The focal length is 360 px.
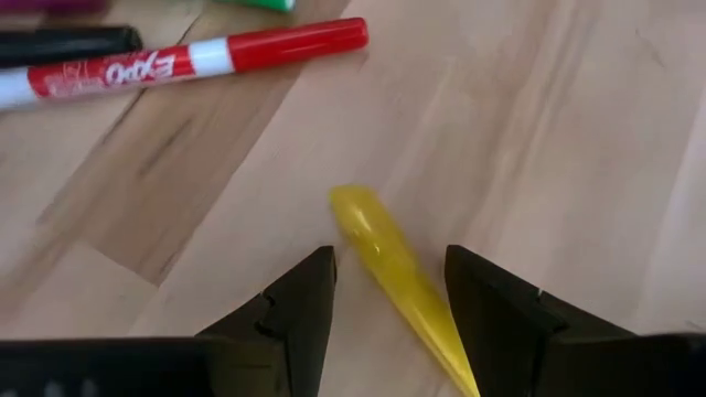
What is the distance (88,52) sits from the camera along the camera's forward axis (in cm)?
11.3

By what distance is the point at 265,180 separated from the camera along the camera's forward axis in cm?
11.6

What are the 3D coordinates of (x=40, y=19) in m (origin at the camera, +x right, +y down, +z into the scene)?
(-0.109, -0.062, 0.122)

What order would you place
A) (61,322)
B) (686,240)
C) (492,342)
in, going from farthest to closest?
1. (686,240)
2. (61,322)
3. (492,342)

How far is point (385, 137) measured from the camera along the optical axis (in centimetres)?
12.3

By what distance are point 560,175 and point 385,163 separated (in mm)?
62

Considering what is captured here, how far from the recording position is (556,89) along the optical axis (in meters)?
0.13

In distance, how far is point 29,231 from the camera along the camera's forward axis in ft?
0.35

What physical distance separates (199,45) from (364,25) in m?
0.05

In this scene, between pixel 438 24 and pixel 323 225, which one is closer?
pixel 323 225

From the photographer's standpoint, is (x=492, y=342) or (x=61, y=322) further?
(x=61, y=322)

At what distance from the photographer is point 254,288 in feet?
0.36

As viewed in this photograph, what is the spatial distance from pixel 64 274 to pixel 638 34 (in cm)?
21.9

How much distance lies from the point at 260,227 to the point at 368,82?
0.205 feet

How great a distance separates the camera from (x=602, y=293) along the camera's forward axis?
0.382ft

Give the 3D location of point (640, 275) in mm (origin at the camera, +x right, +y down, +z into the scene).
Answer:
(94, 25, 119)

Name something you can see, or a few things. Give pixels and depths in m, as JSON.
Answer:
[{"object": "red cap", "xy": [298, 44], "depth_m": 0.117}, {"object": "plain yellow marker", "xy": [398, 275], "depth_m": 0.107}]

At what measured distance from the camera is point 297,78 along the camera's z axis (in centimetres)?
12.5
